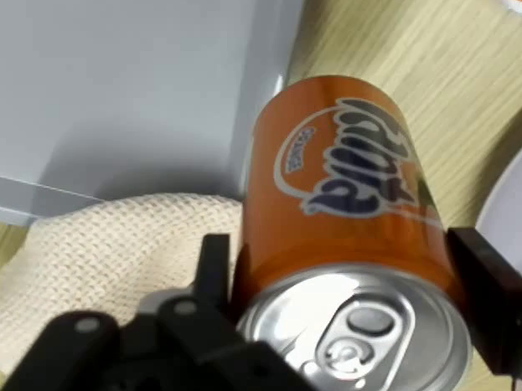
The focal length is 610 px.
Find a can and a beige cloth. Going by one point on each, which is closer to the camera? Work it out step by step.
Can: pixel (348, 287), depth ≈ 13.0 cm
Beige cloth: pixel (106, 254), depth ≈ 28.9 cm
Depths: 13.0 < 28.9
Closer to the camera: can
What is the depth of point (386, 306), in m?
0.131
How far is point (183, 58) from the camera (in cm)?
27.8
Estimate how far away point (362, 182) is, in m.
0.147
